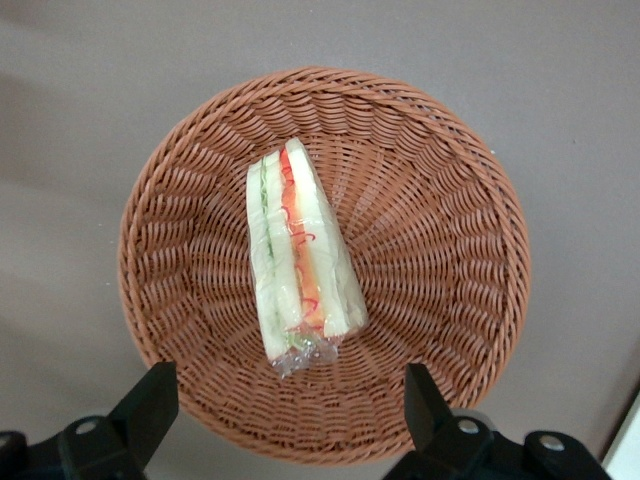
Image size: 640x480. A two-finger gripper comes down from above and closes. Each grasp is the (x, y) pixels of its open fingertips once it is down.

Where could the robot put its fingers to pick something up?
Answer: [[240, 303], [360, 265]]

